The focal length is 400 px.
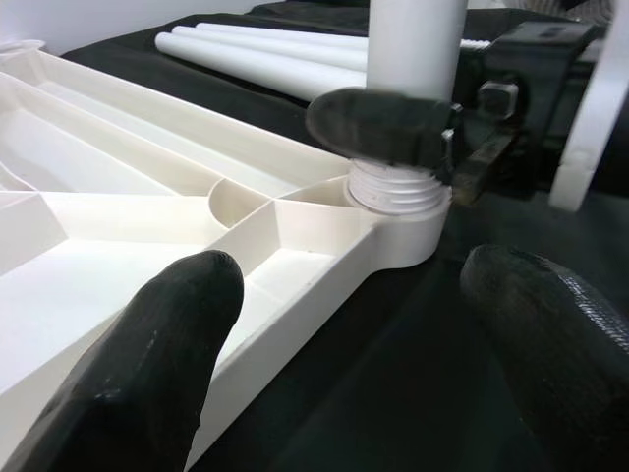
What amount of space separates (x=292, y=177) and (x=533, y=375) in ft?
0.663

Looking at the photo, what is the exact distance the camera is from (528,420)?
2.91 inches

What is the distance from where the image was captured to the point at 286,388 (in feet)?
0.515

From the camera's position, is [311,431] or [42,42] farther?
[42,42]

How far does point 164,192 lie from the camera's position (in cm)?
25.3

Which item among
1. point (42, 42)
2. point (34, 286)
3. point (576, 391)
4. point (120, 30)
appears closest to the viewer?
point (576, 391)

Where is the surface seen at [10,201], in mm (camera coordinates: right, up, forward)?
(-166, 21, 210)

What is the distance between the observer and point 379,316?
0.181m

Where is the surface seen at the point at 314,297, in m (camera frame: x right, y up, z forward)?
(-0.002, -0.024, 0.163)

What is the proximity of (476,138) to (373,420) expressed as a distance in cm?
11.0

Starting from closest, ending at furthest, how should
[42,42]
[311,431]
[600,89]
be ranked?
[600,89] < [311,431] < [42,42]

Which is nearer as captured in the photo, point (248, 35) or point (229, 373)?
point (229, 373)

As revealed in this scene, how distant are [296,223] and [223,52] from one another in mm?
282

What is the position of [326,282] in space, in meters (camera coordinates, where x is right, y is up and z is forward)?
(0.003, -0.018, 0.166)

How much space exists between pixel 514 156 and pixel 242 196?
0.130 metres

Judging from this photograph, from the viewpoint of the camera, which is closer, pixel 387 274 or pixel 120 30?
pixel 387 274

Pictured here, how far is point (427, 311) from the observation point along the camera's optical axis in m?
0.183

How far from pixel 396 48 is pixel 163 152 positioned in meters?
0.160

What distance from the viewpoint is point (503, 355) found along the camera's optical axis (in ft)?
0.270

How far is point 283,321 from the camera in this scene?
0.149 m

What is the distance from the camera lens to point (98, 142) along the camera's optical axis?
28.9 cm

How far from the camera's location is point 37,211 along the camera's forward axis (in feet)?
0.680

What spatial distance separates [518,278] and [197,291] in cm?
6.4
